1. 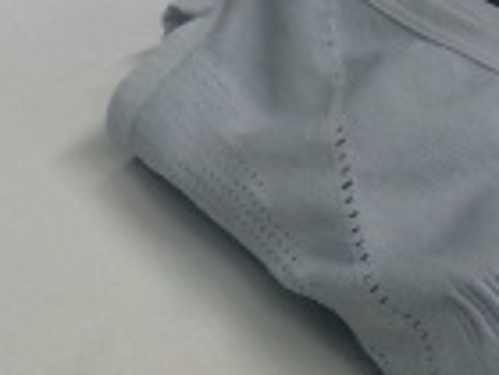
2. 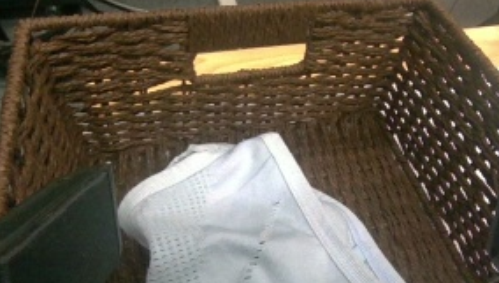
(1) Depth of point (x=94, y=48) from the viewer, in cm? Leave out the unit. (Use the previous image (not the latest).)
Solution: 34.8
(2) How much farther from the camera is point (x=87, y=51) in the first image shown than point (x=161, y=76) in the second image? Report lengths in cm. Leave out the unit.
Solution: 8.8
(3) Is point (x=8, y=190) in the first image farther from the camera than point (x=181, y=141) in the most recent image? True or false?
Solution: false
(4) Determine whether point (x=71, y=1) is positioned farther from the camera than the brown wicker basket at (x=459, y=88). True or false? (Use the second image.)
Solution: true
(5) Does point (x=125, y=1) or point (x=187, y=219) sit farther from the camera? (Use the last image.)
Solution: point (x=125, y=1)
